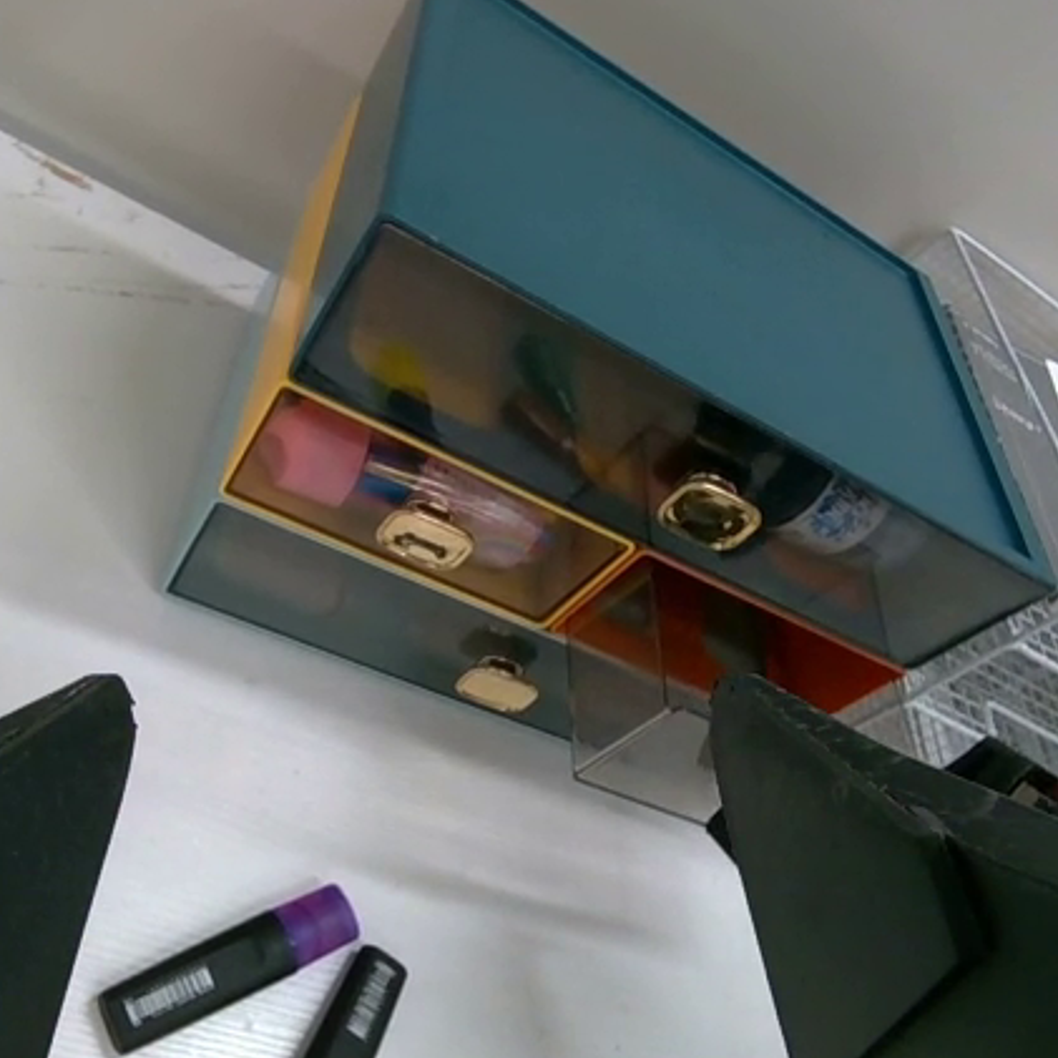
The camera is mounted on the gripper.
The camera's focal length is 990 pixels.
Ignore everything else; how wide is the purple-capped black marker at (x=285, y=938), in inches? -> 0.9 in
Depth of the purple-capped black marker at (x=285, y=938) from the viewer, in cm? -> 39.2 cm
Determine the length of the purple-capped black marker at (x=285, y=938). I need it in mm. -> 105 mm
